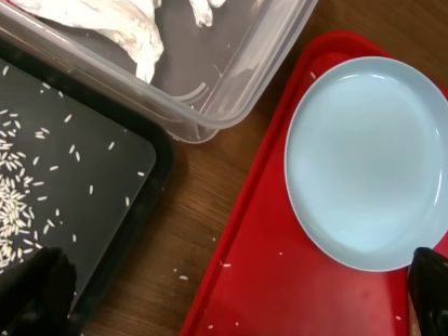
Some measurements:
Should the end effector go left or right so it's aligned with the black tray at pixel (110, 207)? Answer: Easy: left.
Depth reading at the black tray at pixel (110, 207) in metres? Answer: It's 0.257m away.
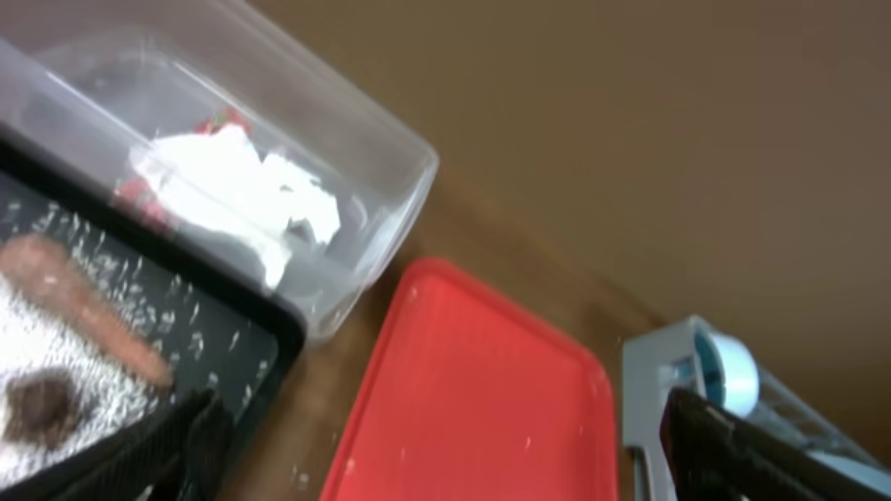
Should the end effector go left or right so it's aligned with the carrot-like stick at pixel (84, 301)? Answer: Easy: left.
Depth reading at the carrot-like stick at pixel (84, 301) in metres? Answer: It's 0.277m away.
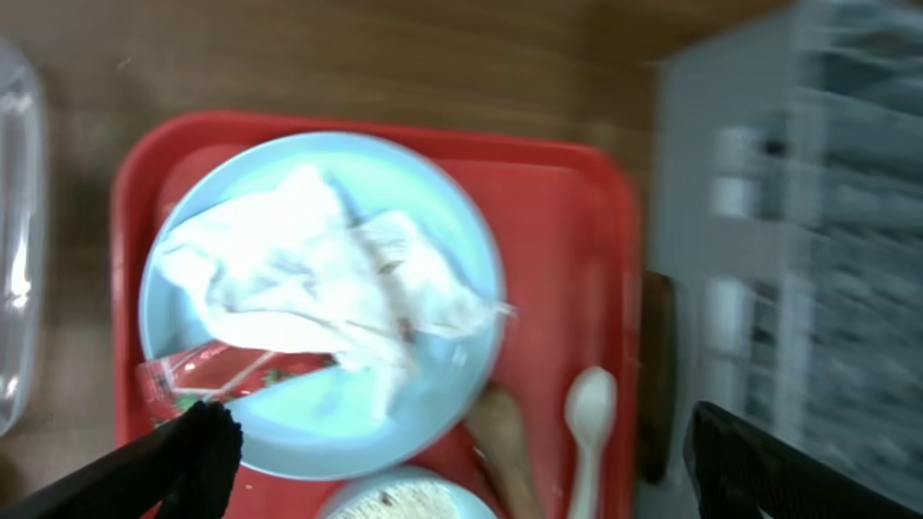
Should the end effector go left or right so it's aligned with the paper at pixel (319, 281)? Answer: Easy: left.
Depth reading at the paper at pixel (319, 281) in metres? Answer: It's 0.262m away.
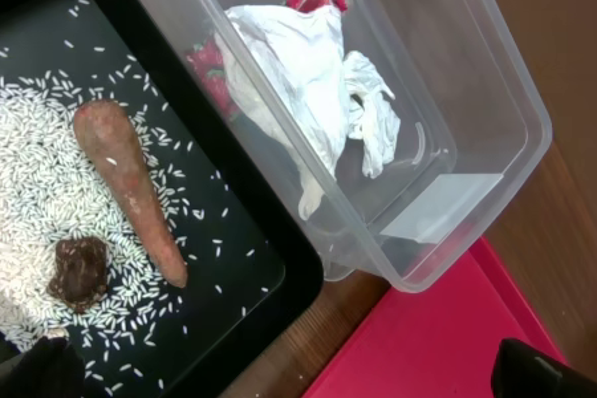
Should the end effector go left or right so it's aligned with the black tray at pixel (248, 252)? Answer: Easy: left.
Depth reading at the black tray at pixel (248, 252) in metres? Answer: It's 0.316m away.
